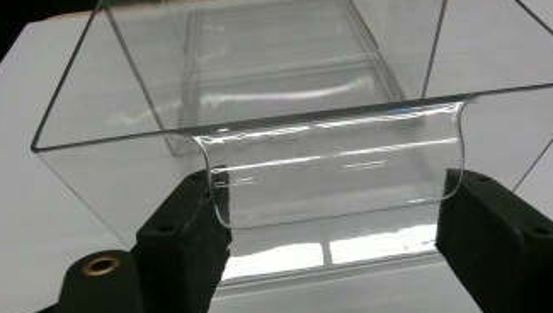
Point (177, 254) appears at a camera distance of 6.9 centimeters.
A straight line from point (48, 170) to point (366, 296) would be 20.3 centimeters long.
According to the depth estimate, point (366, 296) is 16.0 centimeters from the camera.
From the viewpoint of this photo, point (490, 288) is 7.4 centimeters away.
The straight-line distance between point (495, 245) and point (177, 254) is 6.4 centimeters.
